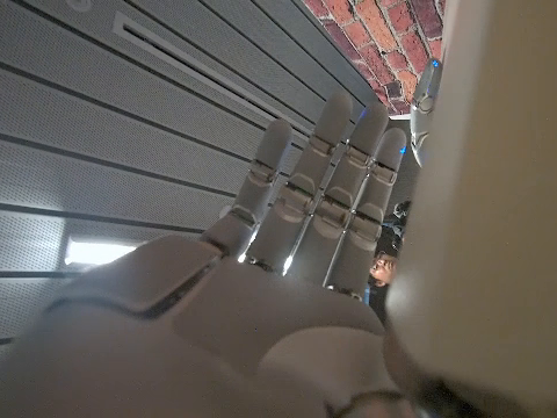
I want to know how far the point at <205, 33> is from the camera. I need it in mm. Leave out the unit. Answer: 1314
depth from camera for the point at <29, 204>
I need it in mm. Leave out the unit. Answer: 1007
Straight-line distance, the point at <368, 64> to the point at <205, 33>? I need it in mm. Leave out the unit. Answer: 830
